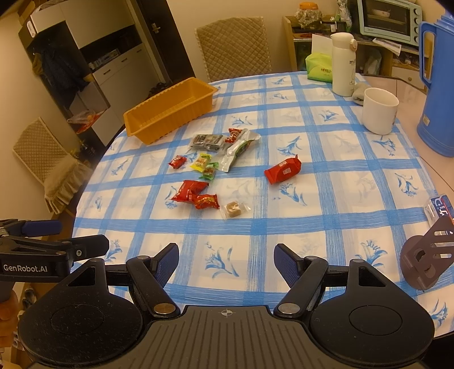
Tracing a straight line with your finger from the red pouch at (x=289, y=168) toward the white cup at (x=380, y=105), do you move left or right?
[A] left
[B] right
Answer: [B]
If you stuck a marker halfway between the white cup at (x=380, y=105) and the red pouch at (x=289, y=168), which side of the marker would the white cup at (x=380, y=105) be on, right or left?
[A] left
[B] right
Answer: [B]
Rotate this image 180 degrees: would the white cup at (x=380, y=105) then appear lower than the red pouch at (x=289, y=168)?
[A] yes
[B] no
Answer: [A]
